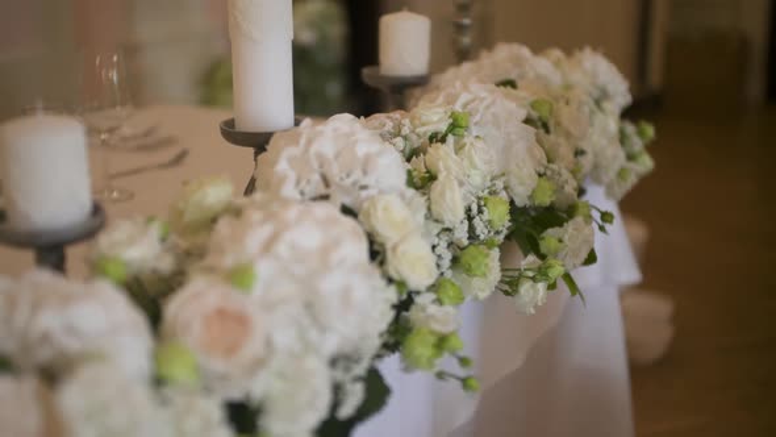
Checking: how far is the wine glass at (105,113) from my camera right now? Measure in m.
1.9 m
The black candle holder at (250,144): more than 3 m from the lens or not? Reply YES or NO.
NO
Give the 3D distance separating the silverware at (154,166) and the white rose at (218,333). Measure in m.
0.9 m
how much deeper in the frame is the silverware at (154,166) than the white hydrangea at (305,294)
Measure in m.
0.8 m
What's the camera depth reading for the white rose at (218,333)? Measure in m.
1.1 m
